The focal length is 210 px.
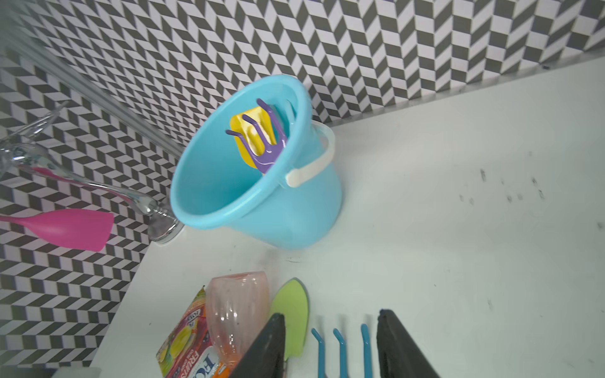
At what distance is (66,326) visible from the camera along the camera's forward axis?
0.48 metres

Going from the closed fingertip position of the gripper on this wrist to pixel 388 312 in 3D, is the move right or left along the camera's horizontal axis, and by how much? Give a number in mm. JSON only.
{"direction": "right", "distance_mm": 27}

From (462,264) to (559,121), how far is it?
23.0 cm

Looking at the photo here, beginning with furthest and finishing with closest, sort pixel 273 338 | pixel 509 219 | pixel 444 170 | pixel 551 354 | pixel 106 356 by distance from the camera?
1. pixel 106 356
2. pixel 444 170
3. pixel 509 219
4. pixel 551 354
5. pixel 273 338

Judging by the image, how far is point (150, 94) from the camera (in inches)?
21.39

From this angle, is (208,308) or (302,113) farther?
(208,308)

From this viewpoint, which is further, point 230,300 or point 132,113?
point 132,113

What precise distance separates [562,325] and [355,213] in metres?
0.24

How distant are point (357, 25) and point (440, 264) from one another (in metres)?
0.35

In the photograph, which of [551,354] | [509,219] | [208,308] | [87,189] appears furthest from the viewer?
[87,189]

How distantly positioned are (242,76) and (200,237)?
0.35 metres

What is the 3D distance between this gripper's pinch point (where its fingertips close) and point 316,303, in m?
0.23

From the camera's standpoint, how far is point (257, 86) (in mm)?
309

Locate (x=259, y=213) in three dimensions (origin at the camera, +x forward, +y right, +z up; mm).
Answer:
(232, -60, -18)

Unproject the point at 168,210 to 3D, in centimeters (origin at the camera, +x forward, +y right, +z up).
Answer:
(57.7, -40.0, -3.7)

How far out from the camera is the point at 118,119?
1.955 feet

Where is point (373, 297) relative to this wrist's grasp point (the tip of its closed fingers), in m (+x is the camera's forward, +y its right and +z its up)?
(0.182, 0.077, -0.074)

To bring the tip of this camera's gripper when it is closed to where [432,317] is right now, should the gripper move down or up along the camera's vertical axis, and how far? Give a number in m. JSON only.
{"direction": "down", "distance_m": 0.080}

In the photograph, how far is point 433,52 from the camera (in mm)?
343

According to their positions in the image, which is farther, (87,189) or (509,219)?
(87,189)

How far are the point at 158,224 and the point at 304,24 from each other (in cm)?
56.8

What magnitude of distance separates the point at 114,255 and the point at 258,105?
1.901 ft

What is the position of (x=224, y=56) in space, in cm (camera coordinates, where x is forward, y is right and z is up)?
(41.3, -17.6, 25.6)

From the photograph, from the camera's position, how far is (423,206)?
30.5 cm

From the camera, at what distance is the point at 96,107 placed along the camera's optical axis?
1.827 ft

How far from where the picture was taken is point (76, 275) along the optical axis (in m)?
0.50

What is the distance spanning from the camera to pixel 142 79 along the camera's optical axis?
505mm
